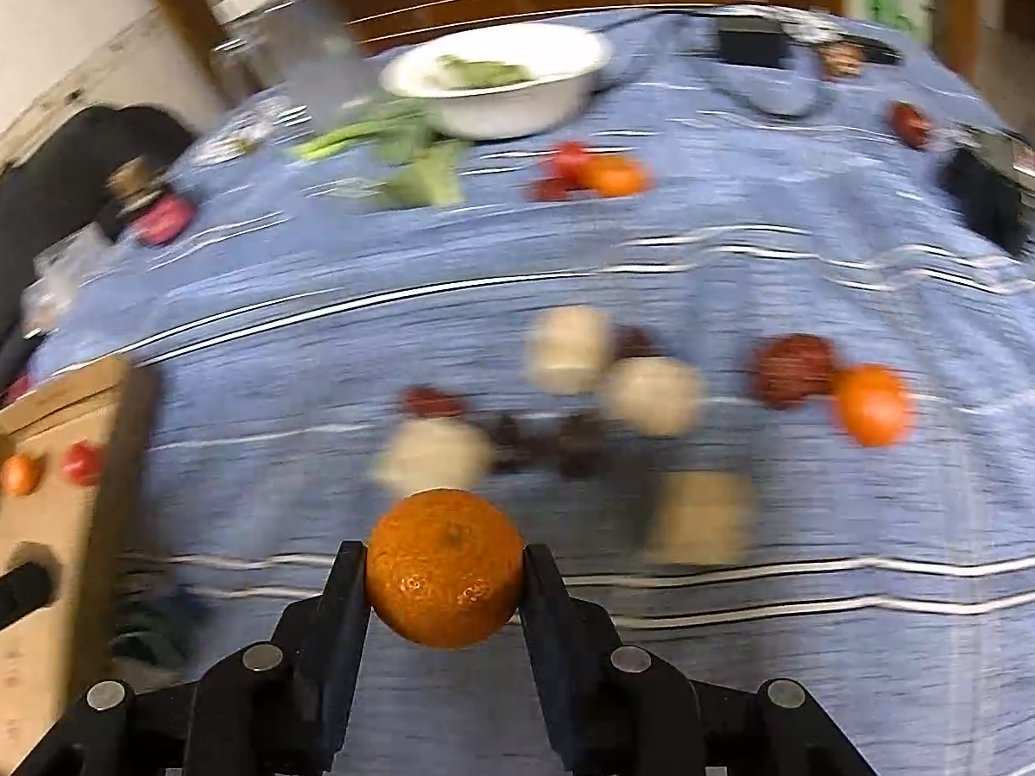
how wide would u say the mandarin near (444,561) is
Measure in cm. roughly 3.3 centimeters
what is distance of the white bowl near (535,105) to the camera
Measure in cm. roughly 29.3 centimeters
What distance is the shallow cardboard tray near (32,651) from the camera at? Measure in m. roughly 0.241 meters
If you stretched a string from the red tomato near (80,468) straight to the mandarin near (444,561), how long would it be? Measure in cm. roughly 28.6 centimeters
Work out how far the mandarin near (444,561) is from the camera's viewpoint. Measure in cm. roughly 10.6 centimeters
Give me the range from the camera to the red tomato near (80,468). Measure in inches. roughly 11.0 inches
